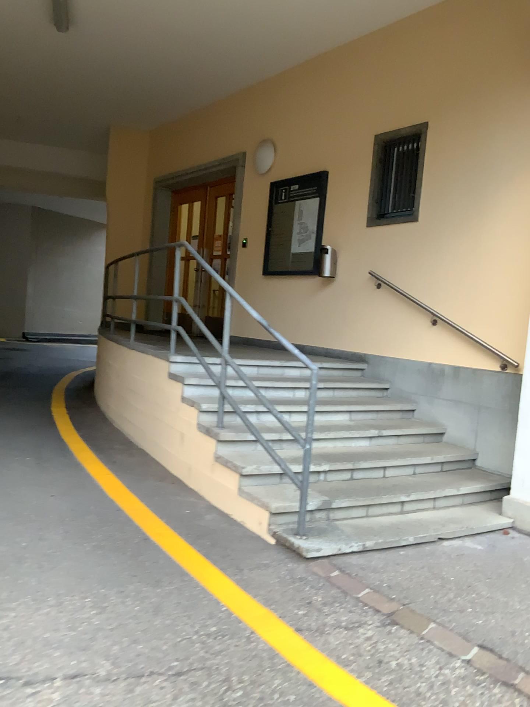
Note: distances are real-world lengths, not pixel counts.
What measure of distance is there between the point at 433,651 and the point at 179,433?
2.37 metres

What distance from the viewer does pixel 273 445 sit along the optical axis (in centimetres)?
403

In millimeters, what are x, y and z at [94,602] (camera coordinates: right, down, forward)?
(-747, 1125, 2580)

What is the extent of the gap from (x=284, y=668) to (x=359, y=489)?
182 cm

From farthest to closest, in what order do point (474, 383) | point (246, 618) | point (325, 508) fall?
point (474, 383), point (325, 508), point (246, 618)

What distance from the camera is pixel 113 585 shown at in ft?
8.97

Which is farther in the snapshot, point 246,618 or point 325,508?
point 325,508

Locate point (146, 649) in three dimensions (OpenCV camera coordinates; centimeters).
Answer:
(-46, 119, 230)

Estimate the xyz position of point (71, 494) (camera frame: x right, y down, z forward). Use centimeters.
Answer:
(-127, 98, 387)

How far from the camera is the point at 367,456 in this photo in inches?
175

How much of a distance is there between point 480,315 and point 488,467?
1206 millimetres

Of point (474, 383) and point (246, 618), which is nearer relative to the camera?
point (246, 618)

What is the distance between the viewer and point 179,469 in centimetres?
430

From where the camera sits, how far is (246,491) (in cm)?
368

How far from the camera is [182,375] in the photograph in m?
4.83

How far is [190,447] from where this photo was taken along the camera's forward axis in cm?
421

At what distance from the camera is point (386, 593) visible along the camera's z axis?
9.57 feet

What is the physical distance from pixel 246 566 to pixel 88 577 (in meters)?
0.80

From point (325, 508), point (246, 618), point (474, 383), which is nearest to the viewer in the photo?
point (246, 618)

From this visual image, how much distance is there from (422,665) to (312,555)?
3.09 ft

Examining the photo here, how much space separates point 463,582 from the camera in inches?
123

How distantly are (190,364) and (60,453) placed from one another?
125 centimetres
